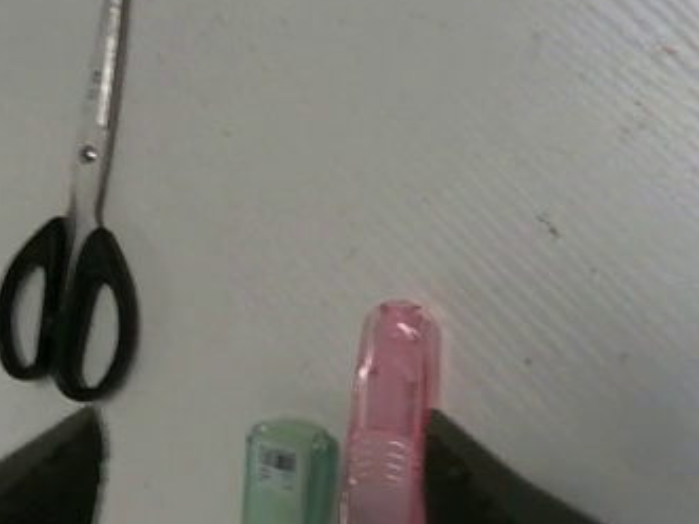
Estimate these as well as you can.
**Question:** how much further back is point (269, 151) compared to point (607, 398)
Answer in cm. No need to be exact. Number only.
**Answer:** 5

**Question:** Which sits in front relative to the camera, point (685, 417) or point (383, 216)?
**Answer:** point (685, 417)

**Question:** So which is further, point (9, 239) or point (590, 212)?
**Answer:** point (9, 239)

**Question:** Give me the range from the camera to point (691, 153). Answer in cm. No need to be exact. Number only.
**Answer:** 21

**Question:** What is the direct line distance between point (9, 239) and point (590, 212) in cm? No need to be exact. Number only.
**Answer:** 21

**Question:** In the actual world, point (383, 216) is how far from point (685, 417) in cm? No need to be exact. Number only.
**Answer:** 10

